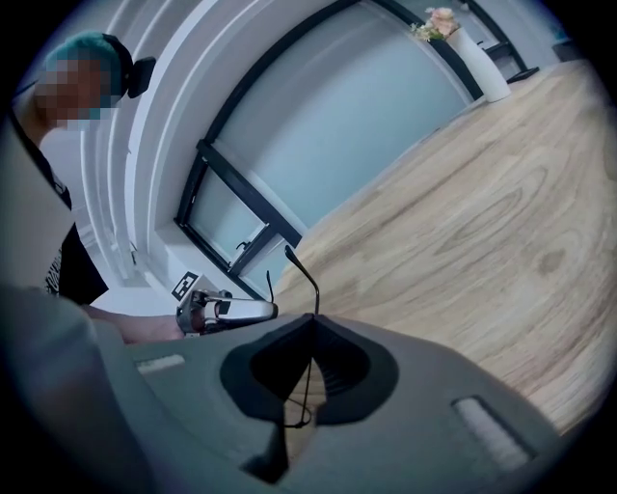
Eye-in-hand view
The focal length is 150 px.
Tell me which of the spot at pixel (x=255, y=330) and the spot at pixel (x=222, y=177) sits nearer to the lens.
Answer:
The spot at pixel (x=255, y=330).
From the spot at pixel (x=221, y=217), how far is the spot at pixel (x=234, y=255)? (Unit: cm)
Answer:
43.6cm.
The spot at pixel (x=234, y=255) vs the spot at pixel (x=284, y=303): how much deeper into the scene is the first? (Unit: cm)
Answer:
120.0cm.
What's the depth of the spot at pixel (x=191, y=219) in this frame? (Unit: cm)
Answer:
136.0cm.
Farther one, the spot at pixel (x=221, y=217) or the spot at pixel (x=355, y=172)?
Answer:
The spot at pixel (x=221, y=217).
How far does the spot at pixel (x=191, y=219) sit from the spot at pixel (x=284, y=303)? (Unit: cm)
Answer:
171.1cm.
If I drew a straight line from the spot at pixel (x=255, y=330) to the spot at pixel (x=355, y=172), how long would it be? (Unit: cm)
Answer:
103.4cm.
